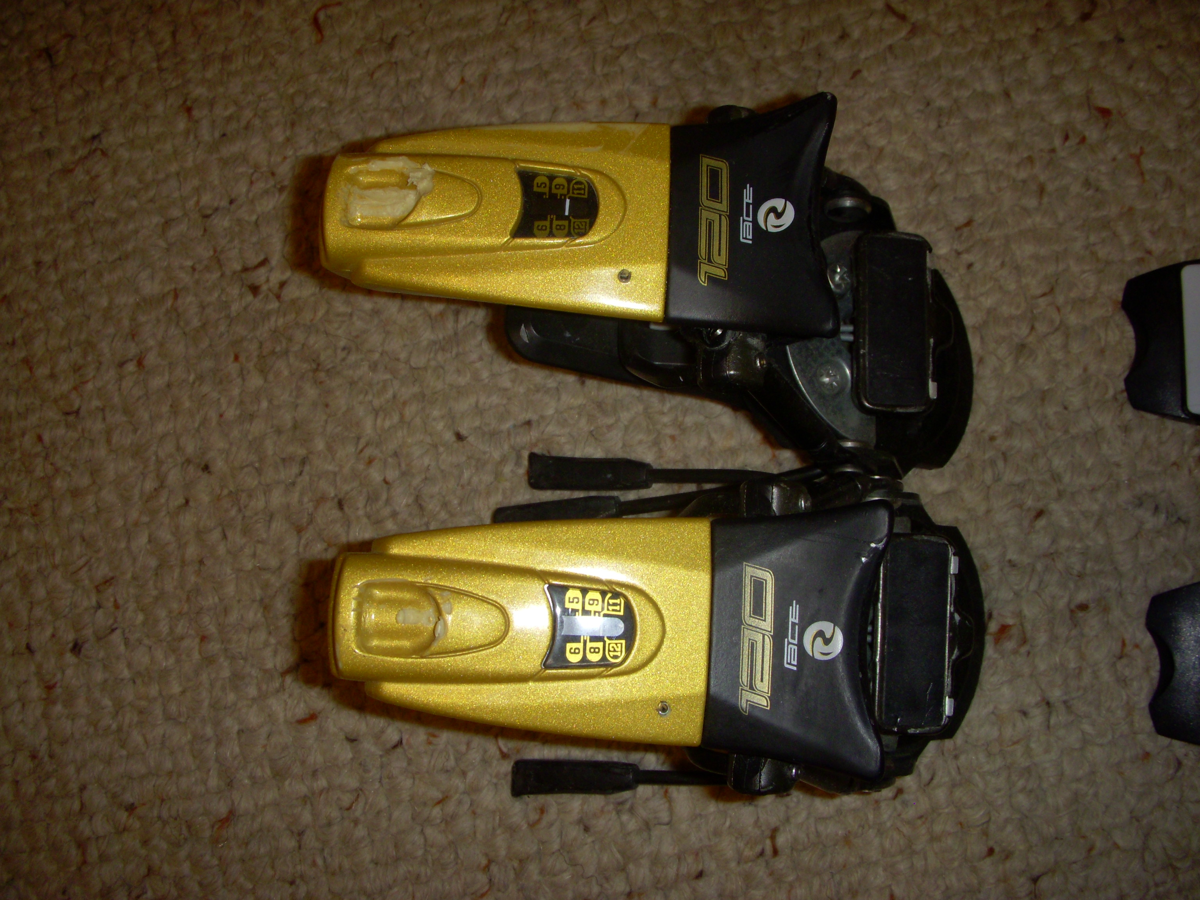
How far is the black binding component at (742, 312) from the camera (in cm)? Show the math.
Endpoints: (503, 330), (966, 330)
Actual span ≈ 15.3 cm
Span in the image = 966 - 503 = 463 px
Focal length ≈ 1320 px
Depth = focal length * actual span / span in the image = 1320 * 15.3 / 463 = 43.6 cm
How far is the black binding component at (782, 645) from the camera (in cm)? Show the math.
Endpoints: (493, 520), (933, 520)
Actual span ≈ 13.5 cm
Span in the image = 933 - 493 = 440 px
Depth = focal length * actual span / span in the image = 1320 * 13.5 / 440 = 40.5 cm
